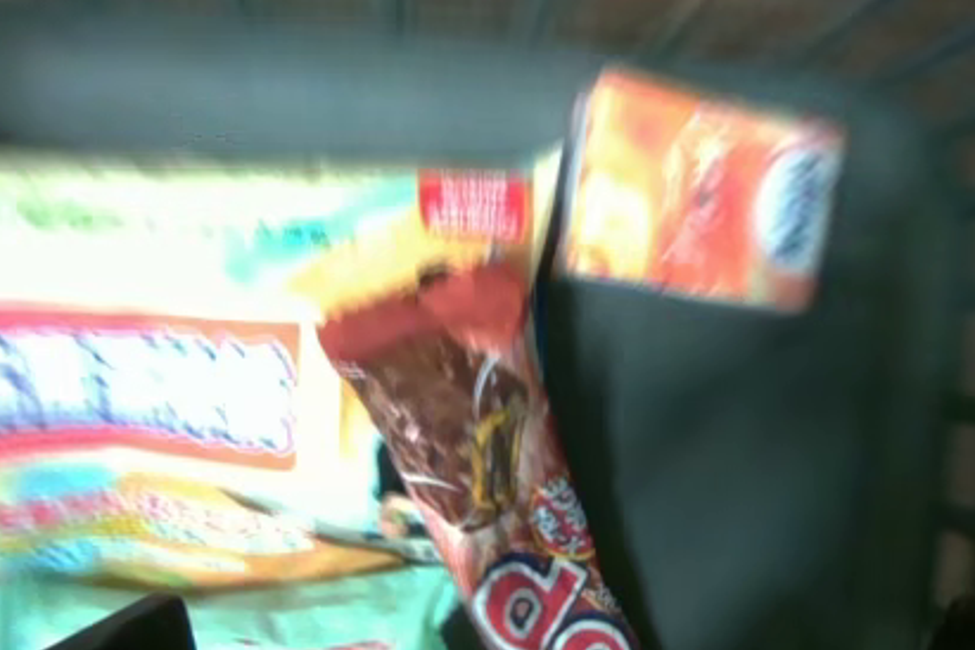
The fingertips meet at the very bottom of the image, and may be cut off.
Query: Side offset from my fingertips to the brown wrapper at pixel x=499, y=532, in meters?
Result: Left 0.014 meters
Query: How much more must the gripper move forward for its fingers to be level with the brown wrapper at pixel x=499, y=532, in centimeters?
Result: ~9.4 centimeters
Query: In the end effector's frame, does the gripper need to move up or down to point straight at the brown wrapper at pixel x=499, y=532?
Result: Down
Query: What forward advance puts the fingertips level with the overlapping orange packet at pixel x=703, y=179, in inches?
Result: ~6.5 inches
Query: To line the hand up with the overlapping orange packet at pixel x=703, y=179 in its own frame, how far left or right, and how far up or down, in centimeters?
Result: Right 4.6 centimeters, then up 2.1 centimeters
